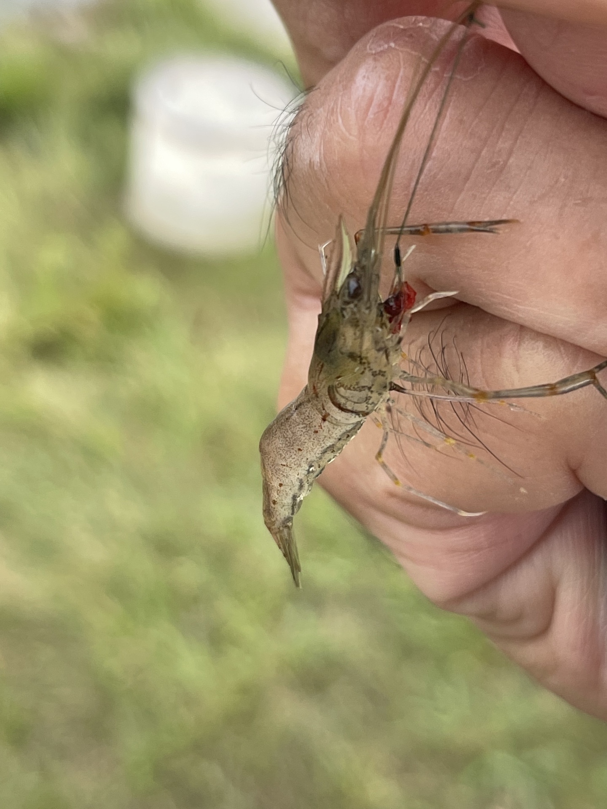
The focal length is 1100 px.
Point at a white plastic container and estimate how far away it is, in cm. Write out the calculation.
Position in the image: (204, 153)
Edge pixels: (192, 252), (217, 56)
Apparent span = sqrt((217 - 192)**2 + (252 - 56)**2) = 198 px
Real span ~ 35.0 cm
Distance = focal length * real span / apparent span = 1100 * 35.0 / 198 = 194.4 cm
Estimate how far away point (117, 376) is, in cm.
169.9
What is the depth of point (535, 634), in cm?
101.0
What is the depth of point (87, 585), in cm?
144.6
